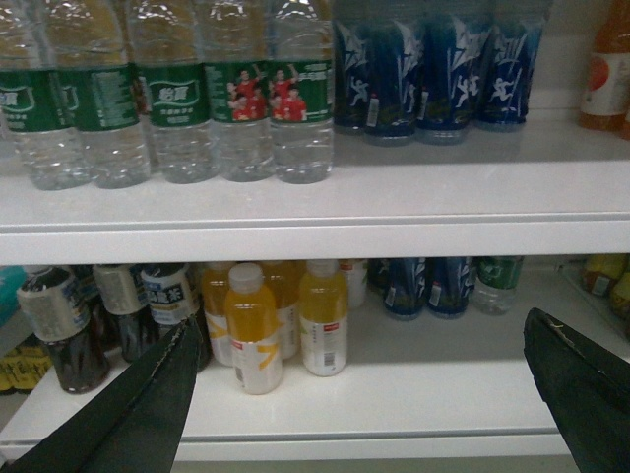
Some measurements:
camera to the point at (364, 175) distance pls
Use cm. ~44.0 cm
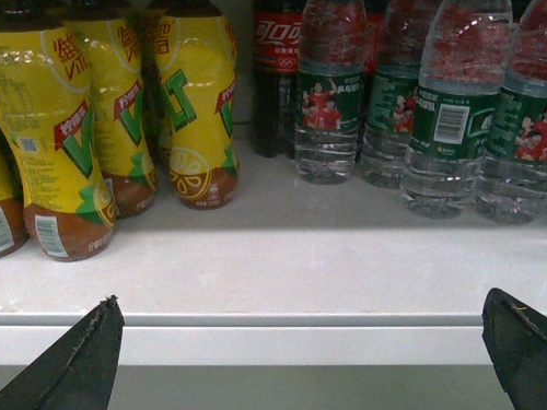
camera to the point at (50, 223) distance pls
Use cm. ~32.1 cm
